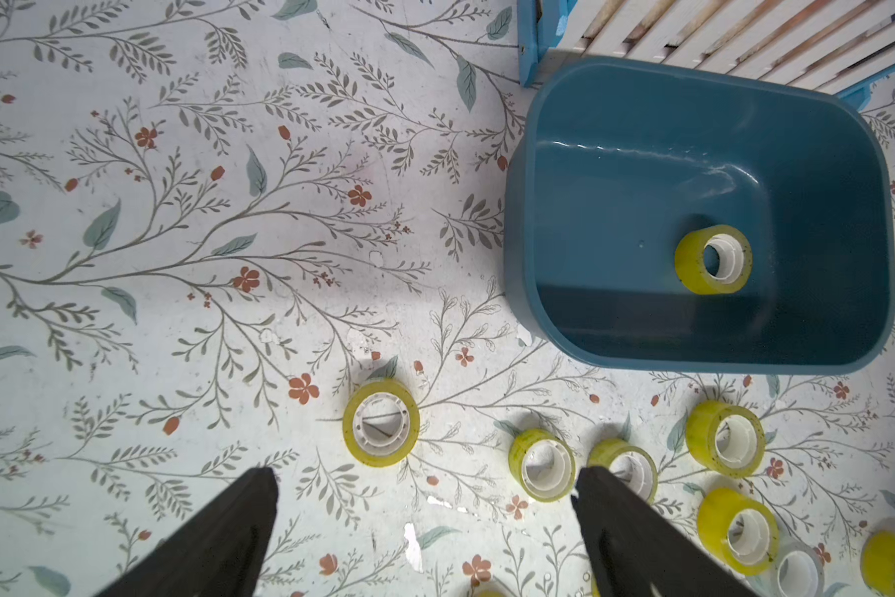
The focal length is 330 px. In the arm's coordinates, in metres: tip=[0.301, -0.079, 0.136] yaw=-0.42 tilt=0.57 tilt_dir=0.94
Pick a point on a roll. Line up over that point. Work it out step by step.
Roll: at (725, 432)
Where the gripper would land: (411, 397)
Offset right in the picture ≈ 0.241 m
Offset up in the picture ≈ -0.036 m
Picture right, in the arm's axes = (cos(yaw), sin(yaw)) = (cos(-0.42), sin(-0.42)) = (0.913, -0.408)
Picture up, in the arm's axes = (-sin(yaw), cos(yaw)) = (0.408, 0.913)
Move = offset right × picture right + offset up × picture up = 0.241 × (0.913, -0.408) + (-0.036) × (0.408, 0.913) = (0.205, -0.131) m
Target = tip + move = (0.301, -0.079) + (0.205, -0.131) = (0.506, -0.210) m
Length of the move = √(0.205² + (-0.131)²) = 0.243 m
Lined up before moving (within 0.02 m)? 0.243 ≥ 0.02, so no
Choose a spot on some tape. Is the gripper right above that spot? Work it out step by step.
Tape: at (722, 237)
Where the gripper would land: (411, 397)
Offset right in the picture ≈ 0.235 m
Offset up in the picture ≈ 0.103 m
Picture right, in the arm's axes = (cos(yaw), sin(yaw)) = (cos(-0.42), sin(-0.42)) = (0.913, -0.408)
Picture up, in the arm's axes = (-sin(yaw), cos(yaw)) = (0.408, 0.913)
Move = offset right × picture right + offset up × picture up = 0.235 × (0.913, -0.408) + 0.103 × (0.408, 0.913) = (0.257, -0.002) m
Target = tip + move = (0.301, -0.079) + (0.257, -0.002) = (0.558, -0.081) m
Length of the move = √(0.257² + (-0.002)²) = 0.257 m
Lined up (within 0.02 m)? 0.257 ≥ 0.02, so no
